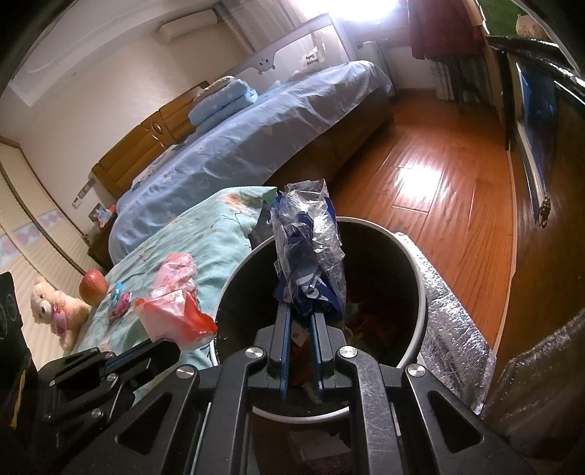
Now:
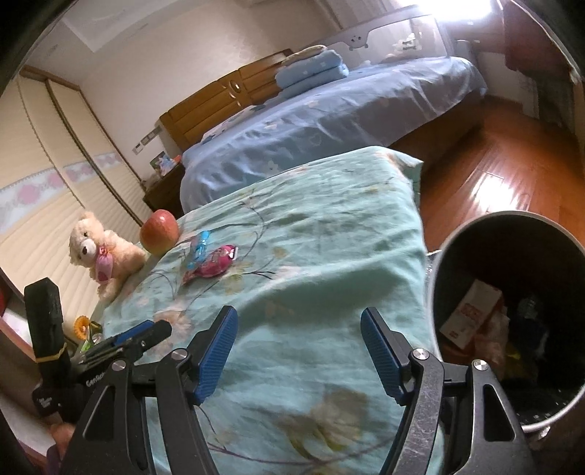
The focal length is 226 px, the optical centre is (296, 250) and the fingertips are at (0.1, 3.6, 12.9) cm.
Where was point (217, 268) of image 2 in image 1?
[121, 309]
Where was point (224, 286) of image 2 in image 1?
[126, 320]
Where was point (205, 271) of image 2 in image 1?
[117, 312]
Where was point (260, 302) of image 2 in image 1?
[135, 327]
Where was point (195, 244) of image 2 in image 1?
[113, 293]
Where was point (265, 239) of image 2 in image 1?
[146, 284]
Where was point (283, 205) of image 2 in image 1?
[158, 256]
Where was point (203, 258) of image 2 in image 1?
[115, 303]
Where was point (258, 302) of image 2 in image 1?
[134, 328]
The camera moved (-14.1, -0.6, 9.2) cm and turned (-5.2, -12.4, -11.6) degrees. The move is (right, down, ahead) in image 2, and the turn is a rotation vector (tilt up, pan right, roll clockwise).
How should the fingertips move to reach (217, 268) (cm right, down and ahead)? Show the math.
Match in image 1: (121, 309)
Lens distortion: too large to triangulate
Estimated depth ~ 25.5 cm
Right of the camera ~ -9.4 cm
Down from the camera ~ 2.1 cm
From the fingertips = (right, down, depth) - fingertips = (-9.4, 2.1, 25.5) - (0.1, 3.6, 12.9) = (-9.5, -1.5, 12.6) cm
Between the fingers? no
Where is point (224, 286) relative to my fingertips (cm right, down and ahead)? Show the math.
Match in image 1: (126, 320)
Lens distortion: too large to triangulate
Estimated depth ~ 24.1 cm
Right of the camera ~ -8.0 cm
Down from the camera ~ 4.0 cm
From the fingertips = (right, down, depth) - fingertips = (-8.0, 4.0, 24.1) - (0.1, 3.6, 12.9) = (-8.1, 0.4, 11.2) cm
Between the fingers? no
